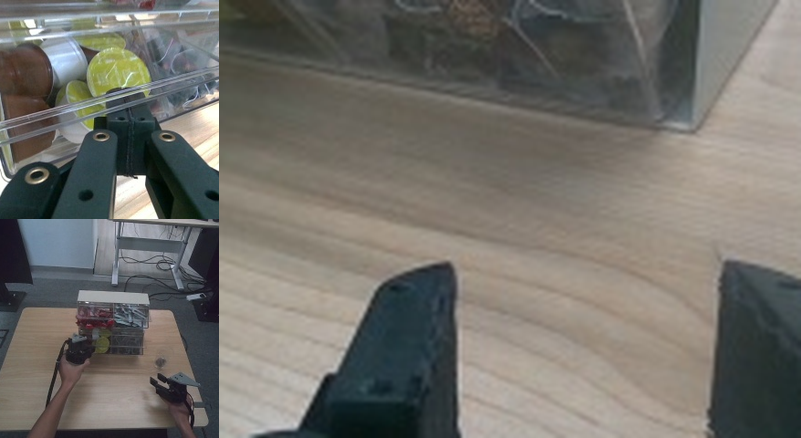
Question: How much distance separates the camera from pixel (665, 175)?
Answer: 23.0 cm

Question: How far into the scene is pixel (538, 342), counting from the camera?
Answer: 18.9 cm

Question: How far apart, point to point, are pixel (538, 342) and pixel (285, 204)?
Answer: 10.2 cm

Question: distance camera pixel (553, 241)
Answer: 21.6 cm

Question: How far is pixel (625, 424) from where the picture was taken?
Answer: 16.7 cm

